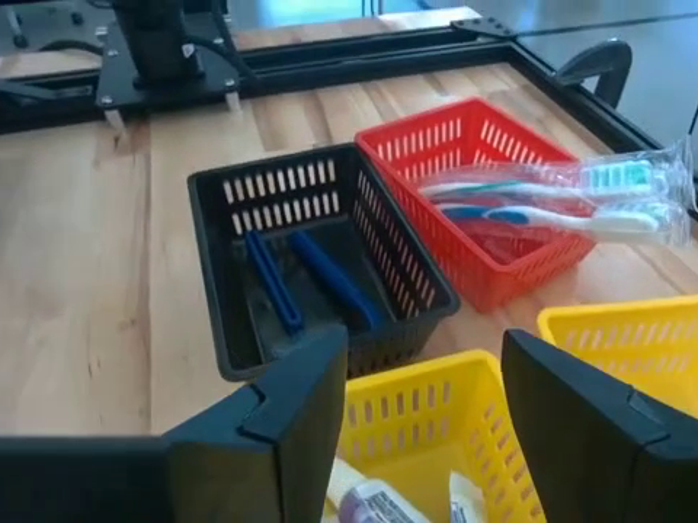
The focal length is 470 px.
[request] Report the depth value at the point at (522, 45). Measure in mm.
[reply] Approximately 512 mm
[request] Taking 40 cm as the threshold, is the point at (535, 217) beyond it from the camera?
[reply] Nope
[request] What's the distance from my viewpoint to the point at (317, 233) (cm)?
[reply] Approximately 33.2 cm
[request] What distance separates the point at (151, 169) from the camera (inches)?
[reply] Approximately 15.8 in
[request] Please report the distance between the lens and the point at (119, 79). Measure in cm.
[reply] Approximately 46.2 cm
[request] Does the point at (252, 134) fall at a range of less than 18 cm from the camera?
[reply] Nope
